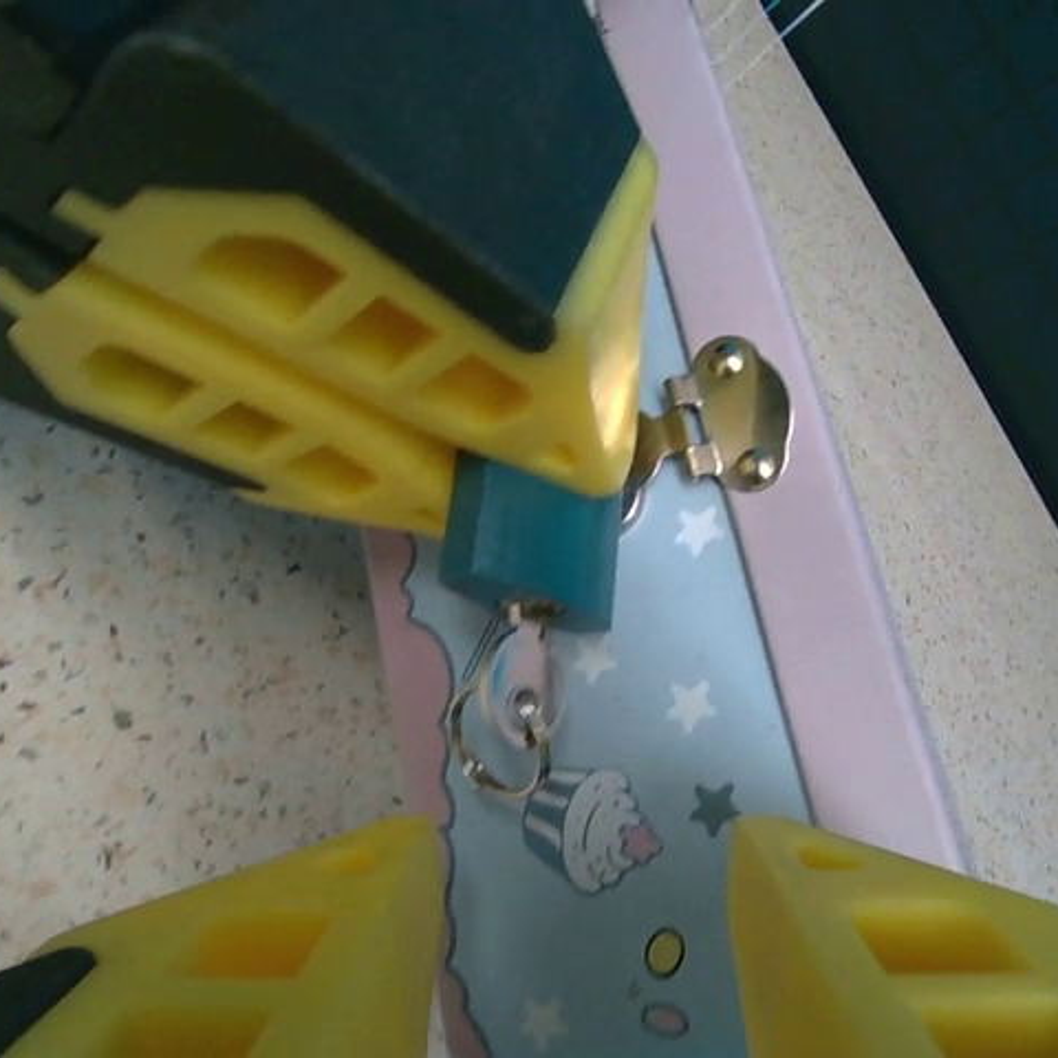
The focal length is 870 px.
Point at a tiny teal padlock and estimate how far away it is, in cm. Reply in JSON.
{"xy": [536, 541], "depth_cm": 10.2}
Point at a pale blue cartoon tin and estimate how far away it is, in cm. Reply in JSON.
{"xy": [724, 728], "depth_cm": 11.2}
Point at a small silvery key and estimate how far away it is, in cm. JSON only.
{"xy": [527, 668], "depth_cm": 12.1}
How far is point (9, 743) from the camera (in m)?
0.149
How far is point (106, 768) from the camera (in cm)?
15.7
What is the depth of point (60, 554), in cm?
16.5
